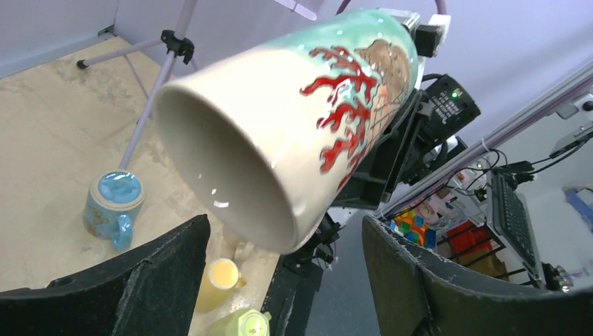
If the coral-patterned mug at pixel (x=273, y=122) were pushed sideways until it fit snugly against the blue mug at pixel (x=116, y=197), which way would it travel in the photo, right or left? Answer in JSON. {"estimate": "left"}
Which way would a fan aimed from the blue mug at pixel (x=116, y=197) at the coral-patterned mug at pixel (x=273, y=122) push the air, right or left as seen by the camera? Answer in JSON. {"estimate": "right"}
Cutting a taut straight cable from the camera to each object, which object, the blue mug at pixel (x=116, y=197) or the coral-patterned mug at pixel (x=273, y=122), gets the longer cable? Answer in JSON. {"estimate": "the blue mug"}
